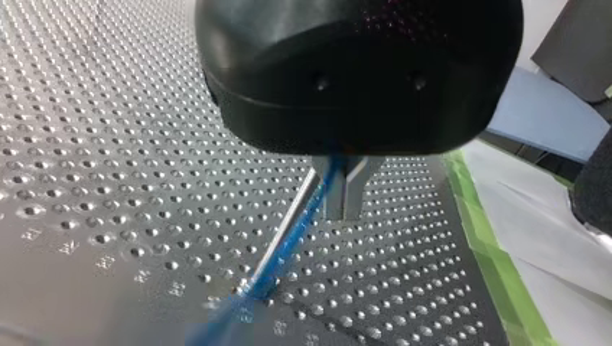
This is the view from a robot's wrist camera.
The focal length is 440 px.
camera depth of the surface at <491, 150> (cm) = 81.1
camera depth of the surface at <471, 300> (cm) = 35.3
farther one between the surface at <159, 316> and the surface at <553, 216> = surface at <553, 216>
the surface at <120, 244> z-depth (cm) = 24.6
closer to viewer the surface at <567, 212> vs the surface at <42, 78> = surface at <42, 78>
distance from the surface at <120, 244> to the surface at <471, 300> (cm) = 26.5
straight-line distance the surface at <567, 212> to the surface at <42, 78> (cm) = 78.1
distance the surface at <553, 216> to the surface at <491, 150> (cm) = 17.4
